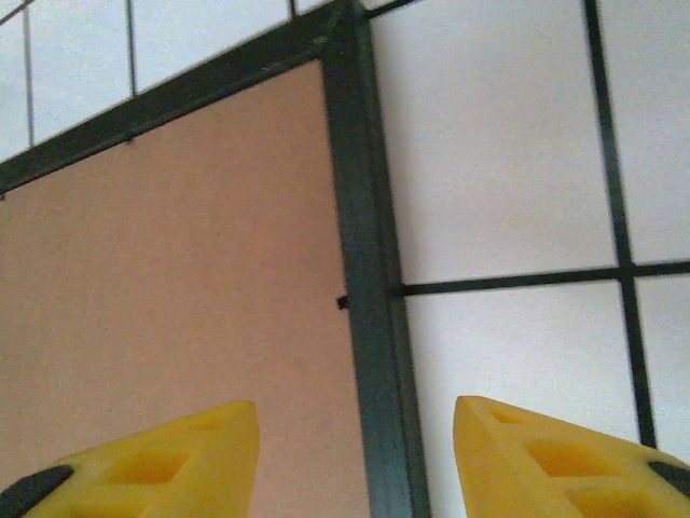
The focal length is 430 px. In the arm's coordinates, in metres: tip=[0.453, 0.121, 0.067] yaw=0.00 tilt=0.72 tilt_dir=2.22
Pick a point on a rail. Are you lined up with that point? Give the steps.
Rail: pixel (372, 324)
Where the gripper would land if it went straight down: (430, 380)
Error right in the picture ≈ -0.018 m
Error up in the picture ≈ 0.018 m
Picture right, in the arm's axes = (cos(yaw), sin(yaw)) = (cos(0.00), sin(0.00)) = (1.000, 0.000)
Picture up, in the arm's axes = (-sin(yaw), cos(yaw)) = (0.000, 1.000)
Move = error right * picture right + error up * picture up = -0.018 * (1.000, 0.000) + 0.018 * (0.000, 1.000) = (-0.018, 0.018) m
New position = tip + move = (0.453, 0.121) + (-0.018, 0.018) = (0.435, 0.139) m
Distance to move = sqrt((-0.018)^2 + 0.018^2) = 0.025 m
Lined up (within 0.02 m)? 0.025 >= 0.02, so no
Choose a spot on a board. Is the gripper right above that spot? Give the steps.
Board: pixel (163, 269)
Where the gripper would land if it went straight down: (430, 380)
Error right in the picture ≈ -0.127 m
Error up in the picture ≈ 0.044 m
Picture right, in the arm's axes = (cos(yaw), sin(yaw)) = (cos(0.00), sin(0.00)) = (1.000, 0.000)
Picture up, in the arm's axes = (-sin(yaw), cos(yaw)) = (0.000, 1.000)
Move = error right * picture right + error up * picture up = -0.127 * (1.000, 0.000) + 0.044 * (0.000, 1.000) = (-0.127, 0.044) m
New position = tip + move = (0.453, 0.121) + (-0.127, 0.044) = (0.326, 0.165) m
Distance to move = sqrt((-0.127)^2 + 0.044^2) = 0.134 m
Lined up (within 0.02 m)? 0.134 >= 0.02, so no
